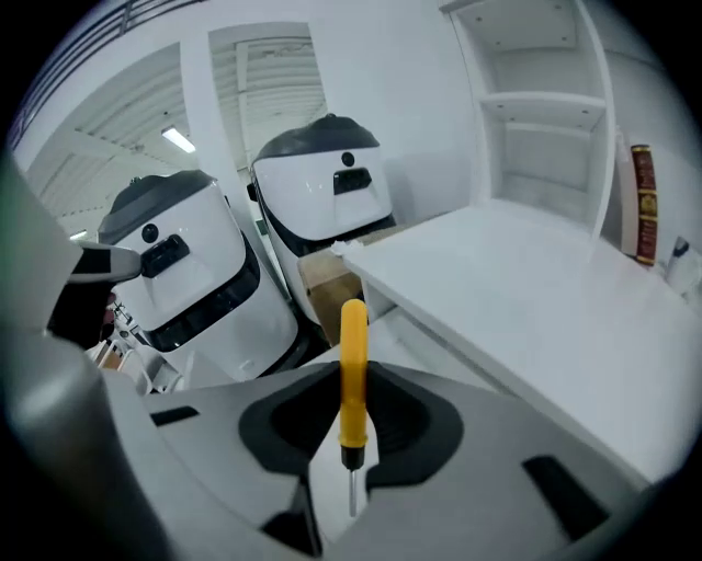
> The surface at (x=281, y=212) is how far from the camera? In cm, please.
56.0 cm
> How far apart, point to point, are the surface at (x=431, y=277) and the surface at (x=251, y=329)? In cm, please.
66.1 cm
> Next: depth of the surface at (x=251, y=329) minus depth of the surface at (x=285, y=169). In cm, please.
11.8 cm
